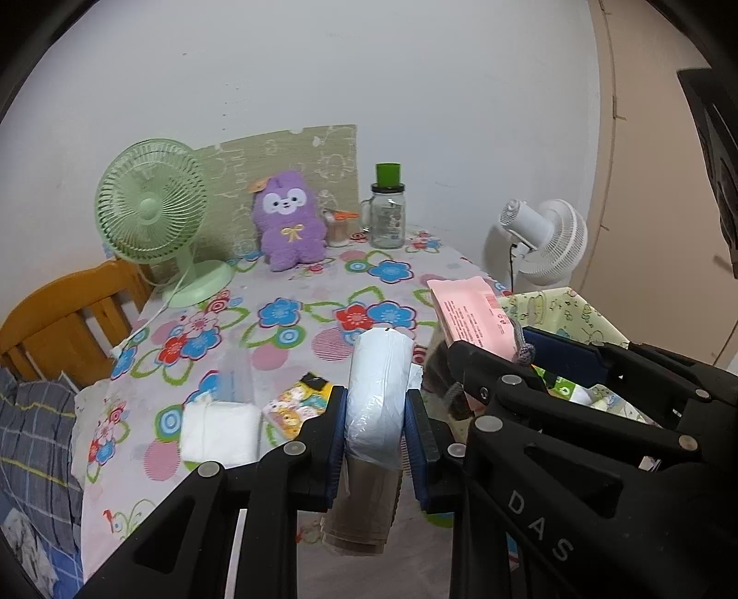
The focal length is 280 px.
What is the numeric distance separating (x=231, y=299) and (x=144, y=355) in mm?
196

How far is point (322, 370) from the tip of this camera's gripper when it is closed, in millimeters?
220

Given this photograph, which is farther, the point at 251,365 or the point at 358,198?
the point at 358,198

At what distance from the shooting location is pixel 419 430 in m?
0.083

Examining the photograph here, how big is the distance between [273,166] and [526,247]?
729mm

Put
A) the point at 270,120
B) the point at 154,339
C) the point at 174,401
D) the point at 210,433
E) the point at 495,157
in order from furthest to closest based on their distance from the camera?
the point at 495,157, the point at 270,120, the point at 154,339, the point at 174,401, the point at 210,433

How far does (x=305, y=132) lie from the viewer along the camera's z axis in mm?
527

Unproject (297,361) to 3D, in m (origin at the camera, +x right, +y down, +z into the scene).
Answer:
(-0.095, 0.050, 0.353)

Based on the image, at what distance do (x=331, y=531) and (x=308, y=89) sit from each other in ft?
2.358

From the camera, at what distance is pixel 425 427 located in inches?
3.34

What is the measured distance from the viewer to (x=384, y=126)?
0.575 meters

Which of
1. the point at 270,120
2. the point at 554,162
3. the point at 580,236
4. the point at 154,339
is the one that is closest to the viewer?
the point at 154,339

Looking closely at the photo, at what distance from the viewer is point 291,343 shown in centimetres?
38.0

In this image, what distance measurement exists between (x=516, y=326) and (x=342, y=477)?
0.118 metres

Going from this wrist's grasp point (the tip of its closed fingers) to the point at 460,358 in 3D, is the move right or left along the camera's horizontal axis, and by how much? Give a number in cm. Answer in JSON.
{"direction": "right", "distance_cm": 4.0}

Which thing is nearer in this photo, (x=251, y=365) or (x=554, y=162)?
(x=251, y=365)

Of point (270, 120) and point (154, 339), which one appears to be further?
point (270, 120)

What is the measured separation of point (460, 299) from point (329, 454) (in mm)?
116

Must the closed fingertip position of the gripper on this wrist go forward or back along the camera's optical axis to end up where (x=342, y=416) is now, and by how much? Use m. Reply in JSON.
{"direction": "back", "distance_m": 0.034}

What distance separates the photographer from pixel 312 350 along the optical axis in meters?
0.369

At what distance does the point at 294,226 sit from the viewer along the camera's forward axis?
20.87 inches

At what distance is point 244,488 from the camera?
0.061m

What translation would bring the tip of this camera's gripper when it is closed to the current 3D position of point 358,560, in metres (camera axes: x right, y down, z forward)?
(-0.011, 0.157, 0.038)

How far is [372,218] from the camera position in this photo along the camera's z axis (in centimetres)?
58.9

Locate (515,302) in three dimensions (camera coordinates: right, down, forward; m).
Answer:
(0.155, -0.021, 0.279)

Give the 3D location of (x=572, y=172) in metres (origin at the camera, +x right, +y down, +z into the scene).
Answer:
(0.817, -0.610, 0.822)

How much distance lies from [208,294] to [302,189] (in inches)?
11.57
